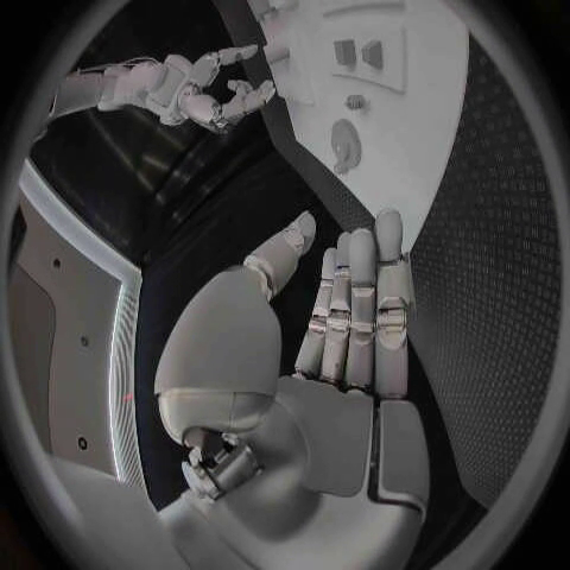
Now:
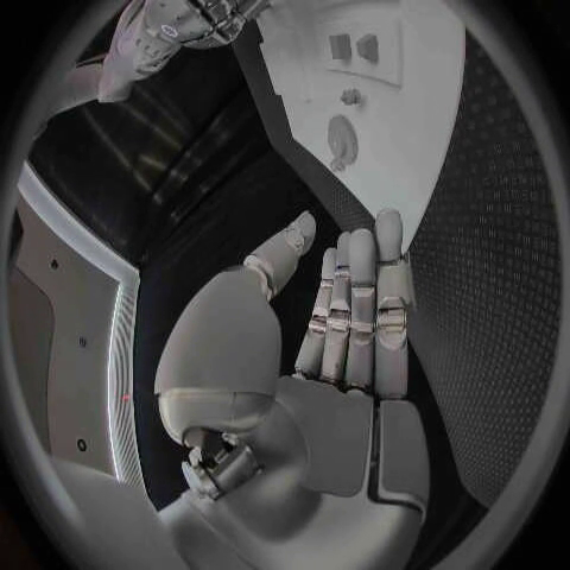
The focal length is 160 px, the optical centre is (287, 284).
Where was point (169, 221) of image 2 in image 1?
[171, 221]
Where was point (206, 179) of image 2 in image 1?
[208, 180]
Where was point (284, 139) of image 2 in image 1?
[287, 141]
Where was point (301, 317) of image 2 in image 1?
[301, 317]
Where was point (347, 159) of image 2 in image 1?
[350, 163]
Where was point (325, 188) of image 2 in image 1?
[328, 190]
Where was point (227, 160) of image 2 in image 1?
[229, 162]
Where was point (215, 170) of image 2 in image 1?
[217, 171]
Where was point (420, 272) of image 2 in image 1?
[422, 274]
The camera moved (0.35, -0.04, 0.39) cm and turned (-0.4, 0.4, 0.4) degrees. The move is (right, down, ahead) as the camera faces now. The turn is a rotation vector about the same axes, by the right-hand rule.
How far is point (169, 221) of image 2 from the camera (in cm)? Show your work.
In image 1: (171, 221)
Lens distortion: too large to triangulate
Depth by eye ~ 132.8 cm
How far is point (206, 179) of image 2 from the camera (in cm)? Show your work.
In image 1: (208, 180)
Lens distortion: too large to triangulate
Depth by eye ~ 122.3 cm
